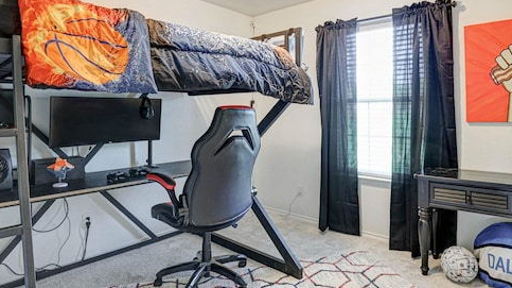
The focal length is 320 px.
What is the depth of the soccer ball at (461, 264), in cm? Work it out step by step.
Opposite edges: (440, 264), (478, 264)
Real size ≈ 27.7 cm
Apparent size = 478 - 440 = 38 px
Distance from the camera = focal length · real size / apparent size = 320 · 27.7 / 38 = 233.3 cm
